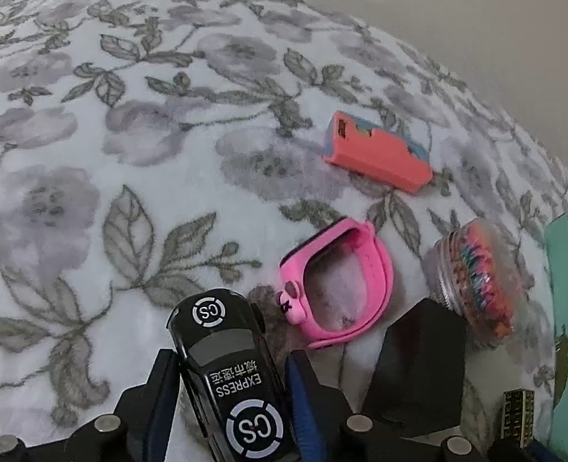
Seen from the camera, of pixel (5, 260) and pixel (470, 390) the further one is pixel (470, 390).
The direct distance between pixel (29, 258) and pixel (470, 390) works out to 24.5 cm.
The z-distance from the camera to pixel (261, 346) is 11.1 cm.
